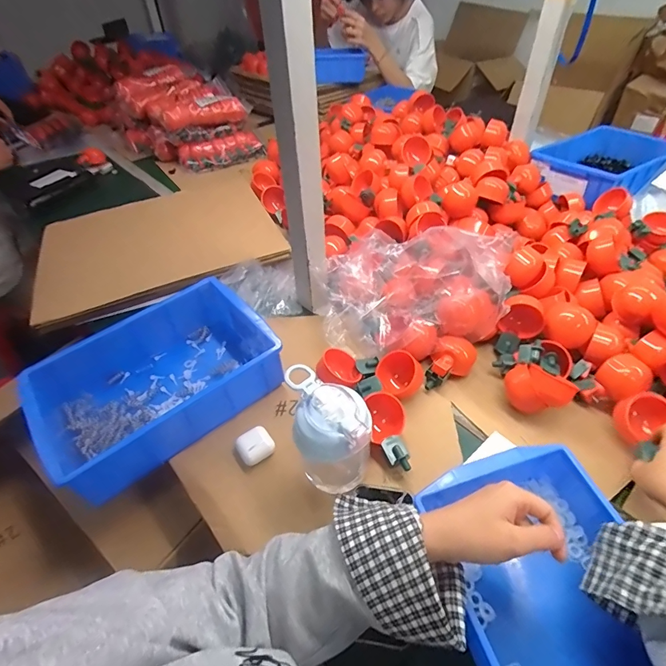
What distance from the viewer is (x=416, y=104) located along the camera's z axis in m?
1.02

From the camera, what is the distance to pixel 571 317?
0.57 metres

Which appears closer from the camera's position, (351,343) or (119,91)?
(351,343)

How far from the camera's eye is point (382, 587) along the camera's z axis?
1.055 ft

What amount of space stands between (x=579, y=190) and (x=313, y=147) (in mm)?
645

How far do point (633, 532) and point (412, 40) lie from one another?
1665 mm

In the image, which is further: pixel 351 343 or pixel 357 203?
pixel 357 203

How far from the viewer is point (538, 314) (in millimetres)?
577

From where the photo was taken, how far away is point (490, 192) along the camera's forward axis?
0.75m

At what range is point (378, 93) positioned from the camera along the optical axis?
4.524ft

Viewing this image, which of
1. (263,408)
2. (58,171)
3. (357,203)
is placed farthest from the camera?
(58,171)

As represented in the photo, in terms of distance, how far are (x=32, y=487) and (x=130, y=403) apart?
0.35 meters

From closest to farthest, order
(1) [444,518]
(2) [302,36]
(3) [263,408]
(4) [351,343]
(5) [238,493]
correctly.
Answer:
(1) [444,518] → (2) [302,36] → (5) [238,493] → (3) [263,408] → (4) [351,343]

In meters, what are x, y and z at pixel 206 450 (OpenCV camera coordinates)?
(-0.168, 0.156, 0.529)

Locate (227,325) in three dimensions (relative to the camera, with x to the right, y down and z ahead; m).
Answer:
(-0.179, -0.013, 0.676)

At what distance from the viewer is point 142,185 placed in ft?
3.59

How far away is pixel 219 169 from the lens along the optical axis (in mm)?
1186

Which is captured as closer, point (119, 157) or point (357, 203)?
point (357, 203)

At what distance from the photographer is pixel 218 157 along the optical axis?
1186 mm

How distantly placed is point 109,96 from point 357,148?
4.897 ft

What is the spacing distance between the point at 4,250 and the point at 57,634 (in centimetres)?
141.9

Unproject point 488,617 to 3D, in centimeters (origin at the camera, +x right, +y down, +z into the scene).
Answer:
(14.9, 27.4, 38.2)

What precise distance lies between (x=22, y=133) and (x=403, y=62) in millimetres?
1369
